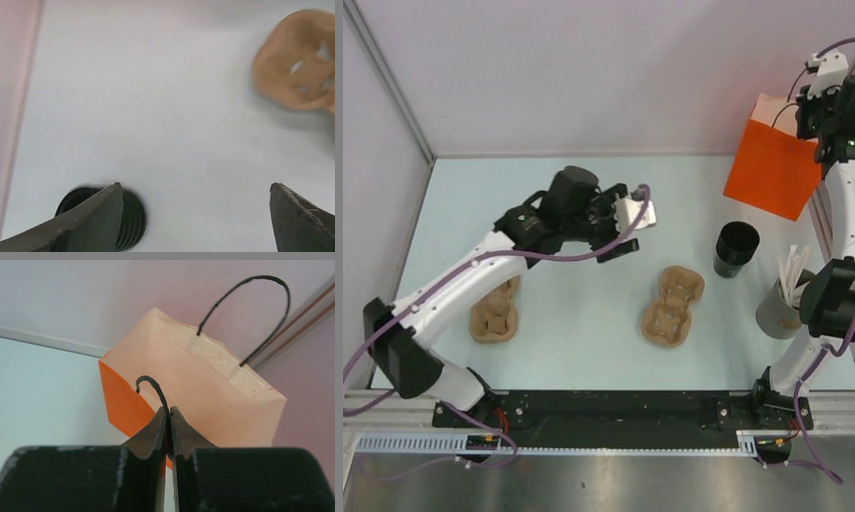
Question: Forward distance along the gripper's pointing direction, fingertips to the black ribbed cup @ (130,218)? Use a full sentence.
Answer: The remaining forward travel before the fingers are even with the black ribbed cup @ (130,218) is 11.4 cm.

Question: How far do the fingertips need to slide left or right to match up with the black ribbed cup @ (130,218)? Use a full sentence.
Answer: Taken left-right from the claw, the black ribbed cup @ (130,218) is located 8.5 cm to the left.

